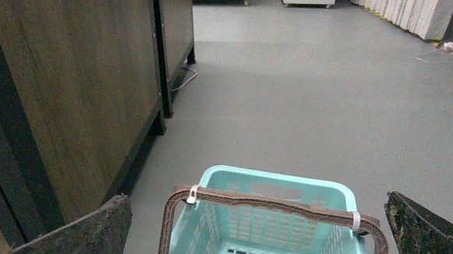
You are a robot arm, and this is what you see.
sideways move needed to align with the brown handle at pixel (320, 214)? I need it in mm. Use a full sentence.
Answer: The left/right displacement of the brown handle at pixel (320, 214) relative to the tool tip is 105 millimetres right.
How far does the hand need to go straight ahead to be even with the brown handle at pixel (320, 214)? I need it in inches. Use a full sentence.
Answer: In the gripper's forward direction, the gap from the tips to the brown handle at pixel (320, 214) measures 7.6 inches.
